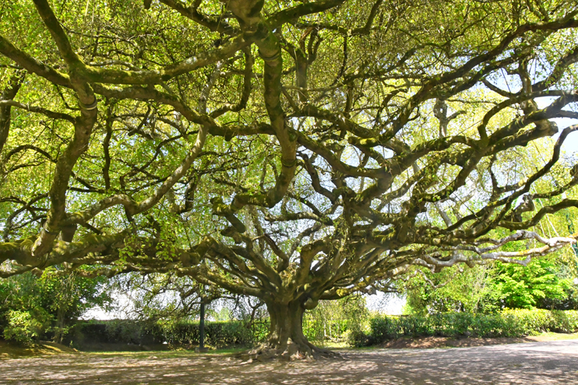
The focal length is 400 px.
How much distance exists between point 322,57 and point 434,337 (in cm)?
1486

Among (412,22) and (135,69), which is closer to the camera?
(135,69)

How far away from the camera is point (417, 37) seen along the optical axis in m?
6.44

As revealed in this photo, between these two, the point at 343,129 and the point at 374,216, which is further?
the point at 374,216

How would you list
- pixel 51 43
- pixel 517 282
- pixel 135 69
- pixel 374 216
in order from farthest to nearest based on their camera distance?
pixel 517 282 > pixel 374 216 > pixel 51 43 > pixel 135 69

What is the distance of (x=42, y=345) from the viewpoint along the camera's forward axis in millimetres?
15594

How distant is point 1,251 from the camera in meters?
5.32

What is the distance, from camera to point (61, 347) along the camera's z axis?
16.5 m

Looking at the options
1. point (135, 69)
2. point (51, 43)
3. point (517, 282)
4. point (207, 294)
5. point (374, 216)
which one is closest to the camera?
point (135, 69)

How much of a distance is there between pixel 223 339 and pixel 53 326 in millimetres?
7965

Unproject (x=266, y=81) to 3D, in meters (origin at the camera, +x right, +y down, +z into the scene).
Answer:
(-0.25, -1.24, 4.45)

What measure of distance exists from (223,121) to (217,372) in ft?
20.1

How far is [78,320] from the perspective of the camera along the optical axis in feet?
63.0

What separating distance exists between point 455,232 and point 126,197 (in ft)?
23.4

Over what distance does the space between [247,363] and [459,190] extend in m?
7.80

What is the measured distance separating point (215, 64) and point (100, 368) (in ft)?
27.0

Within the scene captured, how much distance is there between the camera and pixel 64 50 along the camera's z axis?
3.77 meters

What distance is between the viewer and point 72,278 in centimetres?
1062

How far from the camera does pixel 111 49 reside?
7.17 meters

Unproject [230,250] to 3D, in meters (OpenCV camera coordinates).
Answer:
(-1.44, 1.43, 9.84)

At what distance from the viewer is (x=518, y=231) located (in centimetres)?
1109

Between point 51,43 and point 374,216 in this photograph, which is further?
point 374,216

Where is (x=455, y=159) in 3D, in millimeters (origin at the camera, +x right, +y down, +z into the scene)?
(2906, -585, 6953)
